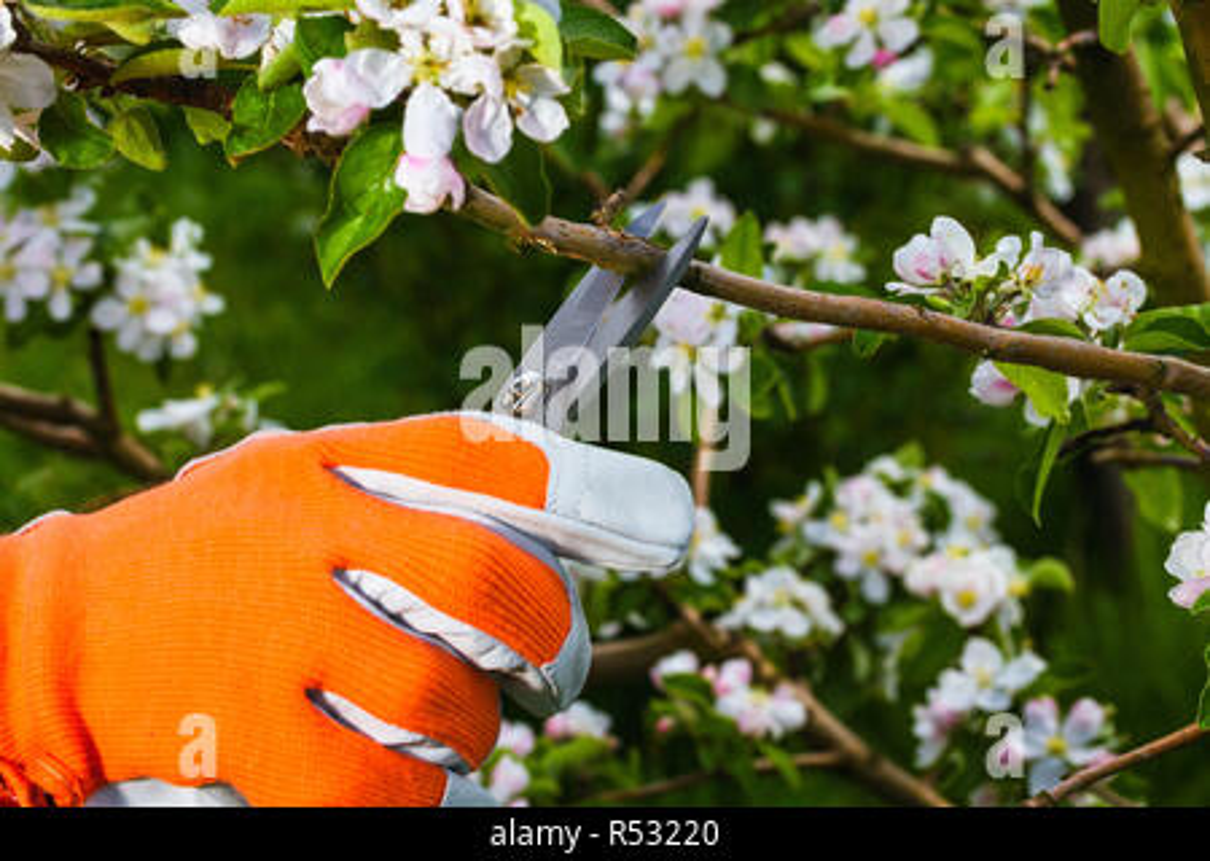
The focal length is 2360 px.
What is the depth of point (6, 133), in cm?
62.8
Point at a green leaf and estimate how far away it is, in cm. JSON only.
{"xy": [358, 197], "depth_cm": 57.6}
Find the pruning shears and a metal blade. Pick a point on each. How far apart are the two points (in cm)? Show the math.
Pruning shears: pixel (592, 332), depth: about 65.5 cm
Metal blade: pixel (568, 326), depth: about 66.3 cm
Offset in the image plane: about 0.7 cm
Depth offset = 66.3 - 65.5 = 0.8 cm
Distance = sqrt(offset in the image plane^2 + depth offset^2) = sqrt(0.7^2 + 0.8^2) = 1.1 cm
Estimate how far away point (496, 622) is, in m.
0.626
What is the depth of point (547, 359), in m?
0.660
